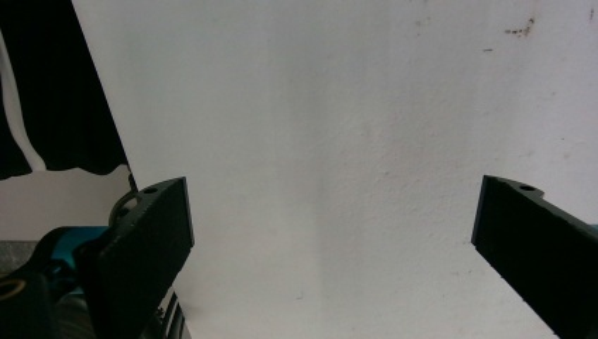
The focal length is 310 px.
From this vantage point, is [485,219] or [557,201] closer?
[485,219]

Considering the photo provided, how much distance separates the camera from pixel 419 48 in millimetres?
178

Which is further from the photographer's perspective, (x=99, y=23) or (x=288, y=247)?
(x=288, y=247)

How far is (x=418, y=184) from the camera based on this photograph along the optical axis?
0.703ft

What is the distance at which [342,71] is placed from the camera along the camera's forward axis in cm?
18.4

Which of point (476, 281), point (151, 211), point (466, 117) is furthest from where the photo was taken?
point (476, 281)

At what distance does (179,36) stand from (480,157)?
0.674 feet

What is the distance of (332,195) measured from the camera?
0.220 metres

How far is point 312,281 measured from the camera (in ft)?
0.834

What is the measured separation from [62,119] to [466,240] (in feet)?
1.216

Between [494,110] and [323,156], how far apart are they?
0.111 meters

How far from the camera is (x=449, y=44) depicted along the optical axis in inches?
6.96

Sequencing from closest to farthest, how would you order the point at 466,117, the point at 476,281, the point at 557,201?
the point at 466,117
the point at 557,201
the point at 476,281

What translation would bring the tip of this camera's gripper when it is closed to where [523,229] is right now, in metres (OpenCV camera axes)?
(0.049, 0.009, -0.034)

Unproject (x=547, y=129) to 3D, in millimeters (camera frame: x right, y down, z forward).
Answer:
(160, -26, 195)

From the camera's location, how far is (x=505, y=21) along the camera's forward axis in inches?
6.74

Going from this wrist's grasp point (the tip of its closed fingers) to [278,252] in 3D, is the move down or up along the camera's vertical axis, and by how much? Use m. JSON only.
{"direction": "down", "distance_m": 0.059}

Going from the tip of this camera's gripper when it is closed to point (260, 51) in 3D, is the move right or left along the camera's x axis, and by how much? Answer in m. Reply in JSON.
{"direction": "left", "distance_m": 0.031}

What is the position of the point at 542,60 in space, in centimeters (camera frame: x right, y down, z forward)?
(14.3, -6.4, 17.9)

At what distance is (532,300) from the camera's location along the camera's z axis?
76mm

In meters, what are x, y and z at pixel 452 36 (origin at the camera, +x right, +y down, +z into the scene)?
(0.088, -0.076, 0.175)

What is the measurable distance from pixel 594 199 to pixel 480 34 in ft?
0.486

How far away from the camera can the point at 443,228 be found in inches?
9.00

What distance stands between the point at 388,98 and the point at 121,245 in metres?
0.169

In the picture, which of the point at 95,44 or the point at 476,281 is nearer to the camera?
the point at 95,44

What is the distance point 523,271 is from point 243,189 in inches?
6.80

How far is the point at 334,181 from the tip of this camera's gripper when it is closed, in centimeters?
10.4
